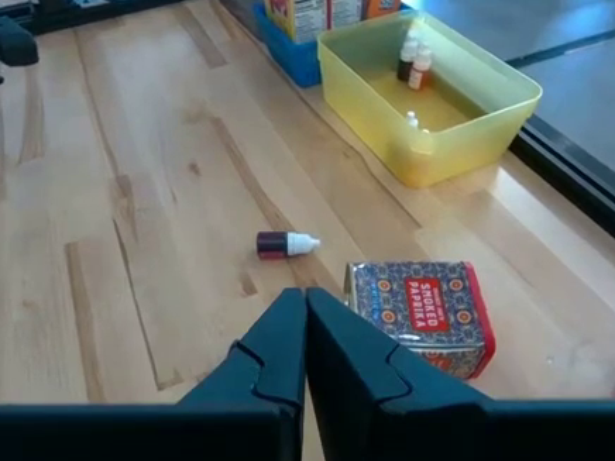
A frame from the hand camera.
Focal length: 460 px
Operator: how far past pixel (450, 199) is pixel (519, 9), depth-wise
(Unit: centimeters) Leave out the unit.
Robot: 206.0
Operator: Give the depth of pixel (374, 162) relative to the camera. (Unit: centimeters) Leave out the unit.
Robot: 43.4
Operator: ok so pixel (181, 284) and pixel (391, 38), which one is further away from the camera in this shot
Robot: pixel (391, 38)
Operator: How far is it from pixel (450, 199) over to pixel (374, 162) (centimeters)? Leave out the unit.
Robot: 7.6
